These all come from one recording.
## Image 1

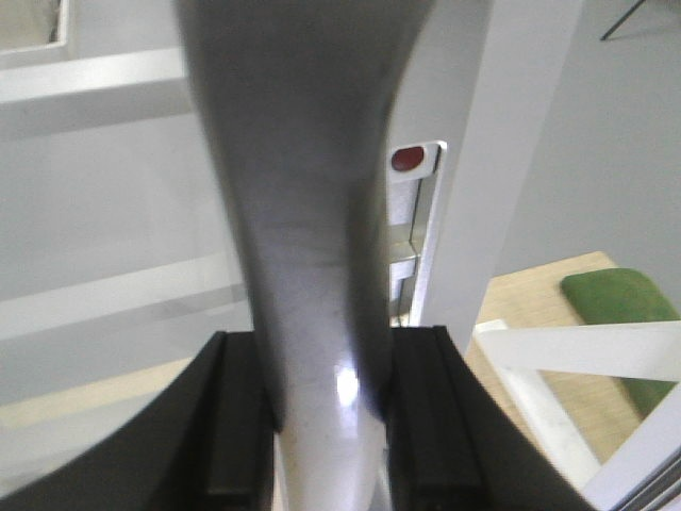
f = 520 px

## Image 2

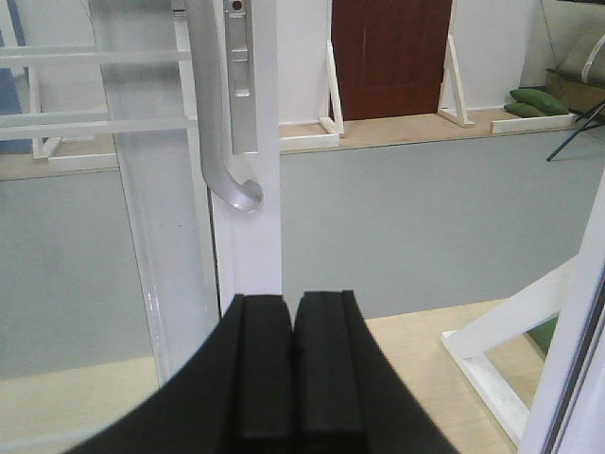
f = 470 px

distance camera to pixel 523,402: 45.5 inches
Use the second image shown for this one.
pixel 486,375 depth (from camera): 47.2 inches
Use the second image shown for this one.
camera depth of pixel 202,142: 17.2 inches
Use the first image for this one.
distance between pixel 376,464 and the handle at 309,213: 3.4 inches
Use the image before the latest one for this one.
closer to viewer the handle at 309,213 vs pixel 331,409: the handle at 309,213
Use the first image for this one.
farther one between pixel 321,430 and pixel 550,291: pixel 550,291
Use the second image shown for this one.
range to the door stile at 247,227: 21.4 inches
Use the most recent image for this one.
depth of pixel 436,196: 87.3 inches
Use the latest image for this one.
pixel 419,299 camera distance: 61.0 inches
